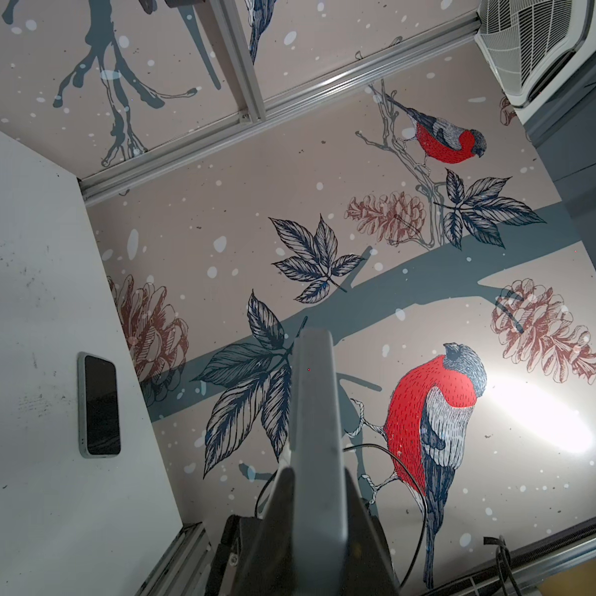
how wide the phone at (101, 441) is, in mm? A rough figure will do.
62 mm.
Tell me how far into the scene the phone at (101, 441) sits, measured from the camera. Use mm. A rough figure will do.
506 mm.
